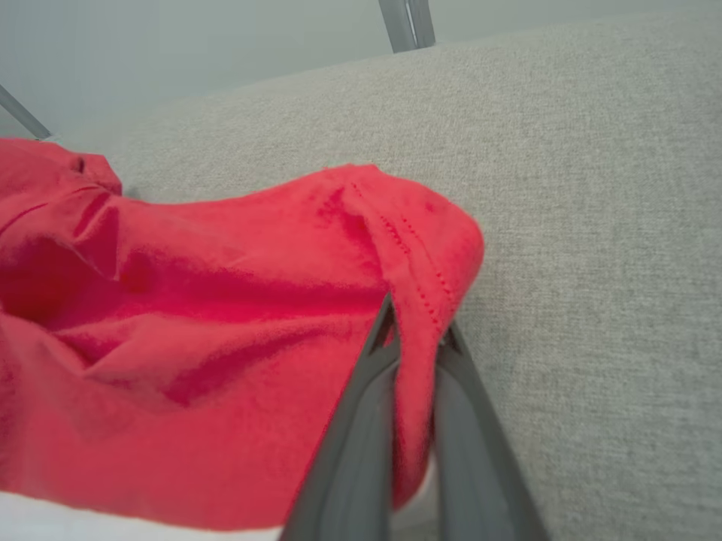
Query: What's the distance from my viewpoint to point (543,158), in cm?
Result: 16.0
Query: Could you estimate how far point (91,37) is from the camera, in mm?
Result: 738
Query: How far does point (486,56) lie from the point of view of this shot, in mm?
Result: 245
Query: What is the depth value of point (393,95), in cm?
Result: 24.3
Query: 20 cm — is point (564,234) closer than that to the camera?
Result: Yes
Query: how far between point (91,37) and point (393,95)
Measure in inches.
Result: 31.7
